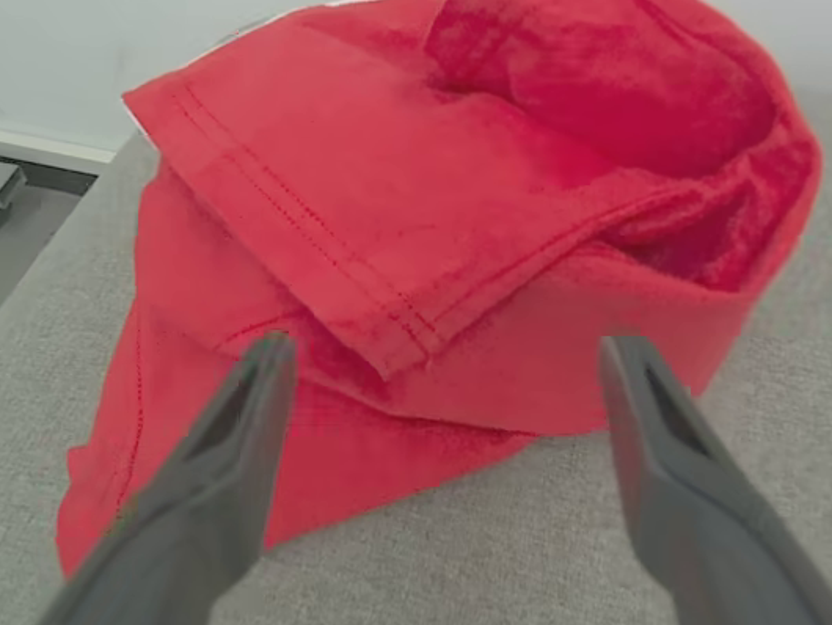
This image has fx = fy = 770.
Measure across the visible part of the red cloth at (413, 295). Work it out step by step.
Actual size ≈ 13.8 cm
Endpoints: (288, 15), (488, 463)
Apparent size = √((488 − 288)² + (463 − 15)²) = 491 px
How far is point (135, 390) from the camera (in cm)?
23.2
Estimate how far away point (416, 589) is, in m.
0.21
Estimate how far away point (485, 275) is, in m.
0.16
